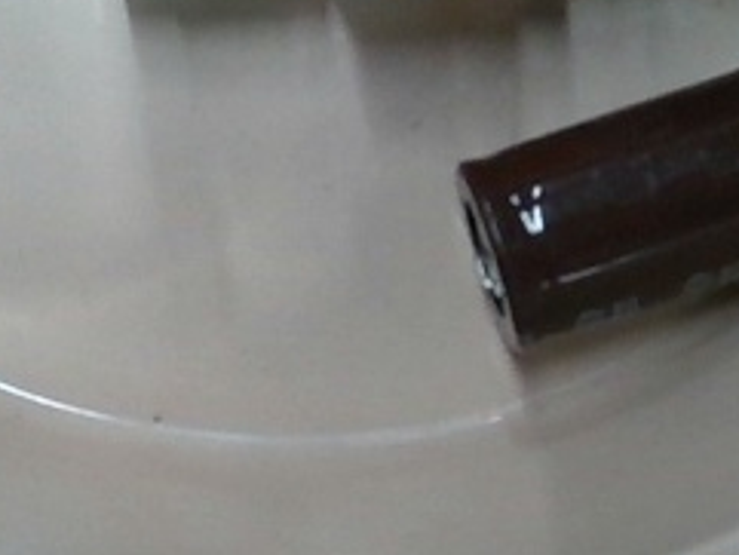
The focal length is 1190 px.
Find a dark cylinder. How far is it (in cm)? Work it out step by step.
Location: (663, 210)
Endpoints: (627, 107), (689, 293)
Size in the image = √((689 − 627)² + (293 − 107)²) = 196 px
Real size ≈ 3.2 cm
Distance from the camera = focal length × real size ÷ size in the image = 1190 × 3.2 ÷ 196 = 19.4 cm
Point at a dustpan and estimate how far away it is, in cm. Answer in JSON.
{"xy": [240, 286], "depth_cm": 21.5}
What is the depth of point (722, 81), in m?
0.193
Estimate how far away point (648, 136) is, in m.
0.190
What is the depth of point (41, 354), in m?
0.215
